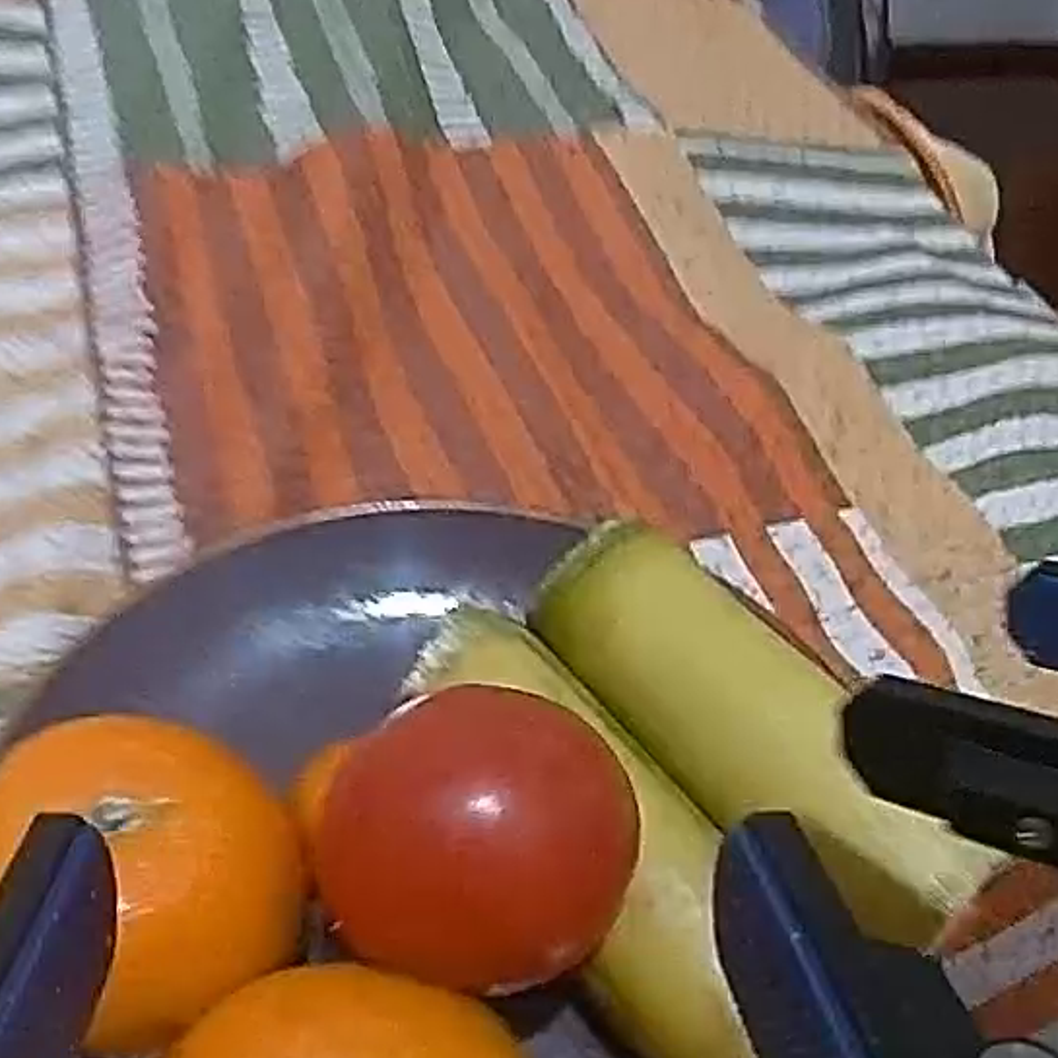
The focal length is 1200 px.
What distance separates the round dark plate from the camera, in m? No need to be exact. approx. 0.26m
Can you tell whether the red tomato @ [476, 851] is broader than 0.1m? no
